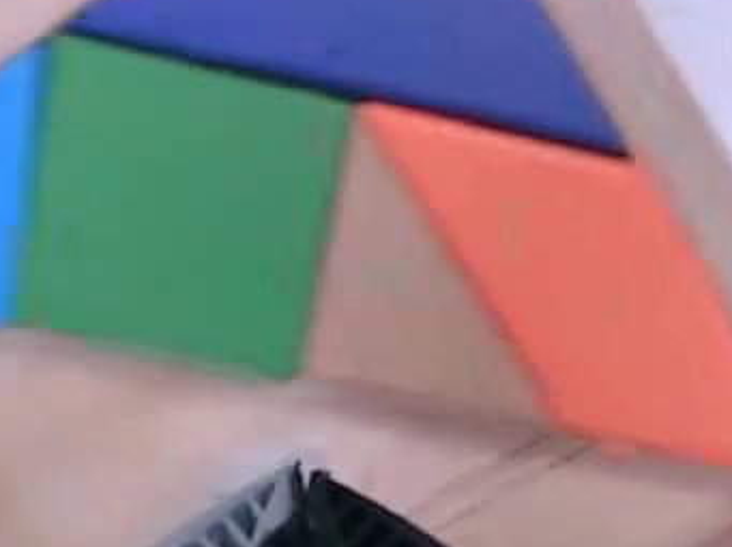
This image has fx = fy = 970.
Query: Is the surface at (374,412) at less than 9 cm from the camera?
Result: no
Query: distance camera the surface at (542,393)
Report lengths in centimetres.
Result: Roughly 11.7 cm from the viewpoint.
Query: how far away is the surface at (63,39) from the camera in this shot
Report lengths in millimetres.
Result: 111 mm or so.
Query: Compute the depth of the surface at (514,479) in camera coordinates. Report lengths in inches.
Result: 5.0 in.
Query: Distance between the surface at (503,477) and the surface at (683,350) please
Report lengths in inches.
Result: Straight line: 1.1 in.
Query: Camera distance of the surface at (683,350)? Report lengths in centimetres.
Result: I'd estimate 11.7 cm.
